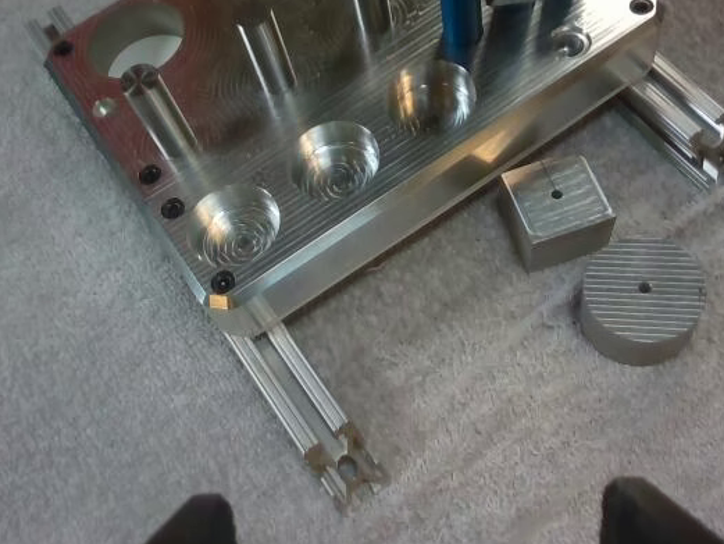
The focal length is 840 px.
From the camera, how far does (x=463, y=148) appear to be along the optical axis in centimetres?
36.8

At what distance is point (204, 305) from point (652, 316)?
0.606 feet

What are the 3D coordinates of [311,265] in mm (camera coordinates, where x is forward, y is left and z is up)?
(362, 21, 3)

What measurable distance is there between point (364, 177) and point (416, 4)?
0.314 feet

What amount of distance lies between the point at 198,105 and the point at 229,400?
0.137 metres

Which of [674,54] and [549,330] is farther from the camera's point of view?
[674,54]

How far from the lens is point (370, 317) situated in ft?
1.301

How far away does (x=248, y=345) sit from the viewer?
37.5 cm

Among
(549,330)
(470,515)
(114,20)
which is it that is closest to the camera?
(470,515)

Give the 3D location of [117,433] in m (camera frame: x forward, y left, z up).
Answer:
(0.390, 0.112, -0.074)

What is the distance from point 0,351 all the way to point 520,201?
0.854 feet

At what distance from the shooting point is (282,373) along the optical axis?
0.368 m

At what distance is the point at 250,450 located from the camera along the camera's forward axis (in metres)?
0.377

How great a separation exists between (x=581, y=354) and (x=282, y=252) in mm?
139

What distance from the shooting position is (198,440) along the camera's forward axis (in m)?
0.383

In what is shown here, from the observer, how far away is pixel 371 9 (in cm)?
38.9

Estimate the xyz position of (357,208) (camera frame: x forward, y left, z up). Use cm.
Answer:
(36.0, 0.2, 2.7)

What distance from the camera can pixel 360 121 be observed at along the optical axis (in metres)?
0.379

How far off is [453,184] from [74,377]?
0.201 m

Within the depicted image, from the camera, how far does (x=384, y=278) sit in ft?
1.329

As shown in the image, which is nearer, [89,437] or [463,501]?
[463,501]

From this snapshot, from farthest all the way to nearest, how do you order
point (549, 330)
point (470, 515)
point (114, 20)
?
point (114, 20), point (549, 330), point (470, 515)

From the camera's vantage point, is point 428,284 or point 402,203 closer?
point 402,203
